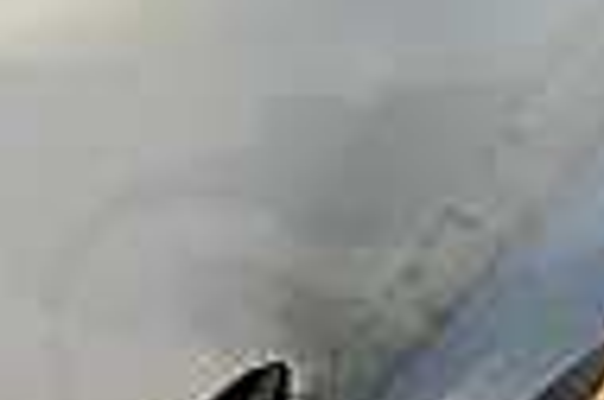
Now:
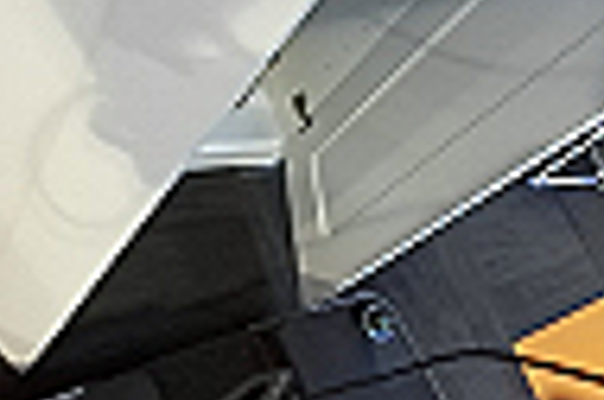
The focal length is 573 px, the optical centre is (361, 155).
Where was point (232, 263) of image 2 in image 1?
out of view
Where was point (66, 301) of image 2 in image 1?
out of view
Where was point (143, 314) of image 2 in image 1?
out of view
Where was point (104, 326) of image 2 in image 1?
out of view
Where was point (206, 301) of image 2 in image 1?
out of view
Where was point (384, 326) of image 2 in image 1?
out of view
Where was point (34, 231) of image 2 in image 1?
out of view
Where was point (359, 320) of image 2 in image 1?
out of view
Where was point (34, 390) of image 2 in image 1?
out of view
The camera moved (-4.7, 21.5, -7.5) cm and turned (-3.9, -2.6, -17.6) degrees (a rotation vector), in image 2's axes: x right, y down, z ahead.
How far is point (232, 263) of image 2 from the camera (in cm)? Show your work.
Match in image 1: out of view, so can't triangulate
Depth ≈ 117.6 cm
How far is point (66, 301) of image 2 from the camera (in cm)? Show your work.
Match in image 1: out of view, so can't triangulate
Depth ≈ 63.4 cm
